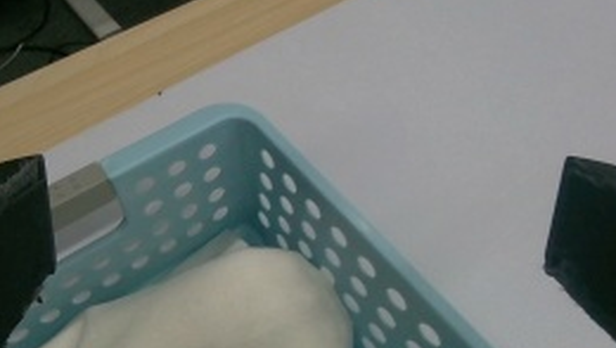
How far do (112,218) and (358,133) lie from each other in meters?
0.16

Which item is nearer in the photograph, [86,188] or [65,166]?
[86,188]

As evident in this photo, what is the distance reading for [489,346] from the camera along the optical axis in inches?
6.44

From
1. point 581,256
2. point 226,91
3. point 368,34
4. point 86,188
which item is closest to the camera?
point 581,256

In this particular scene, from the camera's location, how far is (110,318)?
0.676 feet

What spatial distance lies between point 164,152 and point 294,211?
0.194 feet

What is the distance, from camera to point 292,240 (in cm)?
23.4

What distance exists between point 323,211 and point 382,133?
0.438ft

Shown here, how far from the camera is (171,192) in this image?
219mm

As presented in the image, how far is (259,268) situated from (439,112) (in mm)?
178

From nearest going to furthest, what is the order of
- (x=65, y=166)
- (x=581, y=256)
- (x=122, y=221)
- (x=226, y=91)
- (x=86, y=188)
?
1. (x=581, y=256)
2. (x=86, y=188)
3. (x=122, y=221)
4. (x=65, y=166)
5. (x=226, y=91)

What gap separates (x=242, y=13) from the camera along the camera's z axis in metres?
0.41

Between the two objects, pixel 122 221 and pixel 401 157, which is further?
pixel 401 157

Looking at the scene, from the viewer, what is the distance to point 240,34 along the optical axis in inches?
15.74

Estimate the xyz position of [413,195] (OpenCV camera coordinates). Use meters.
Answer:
(0.057, 0.011, 0.295)

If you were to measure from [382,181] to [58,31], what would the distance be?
1402 mm

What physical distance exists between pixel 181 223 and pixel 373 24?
221 millimetres

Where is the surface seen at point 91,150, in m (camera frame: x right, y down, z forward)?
(-0.130, -0.014, 0.297)

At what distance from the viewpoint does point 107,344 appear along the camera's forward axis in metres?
0.20

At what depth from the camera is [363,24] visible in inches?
14.87

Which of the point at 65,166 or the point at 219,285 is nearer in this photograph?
the point at 219,285

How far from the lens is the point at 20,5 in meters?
1.45

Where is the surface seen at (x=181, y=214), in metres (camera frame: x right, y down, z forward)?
(-0.058, 0.018, 0.232)
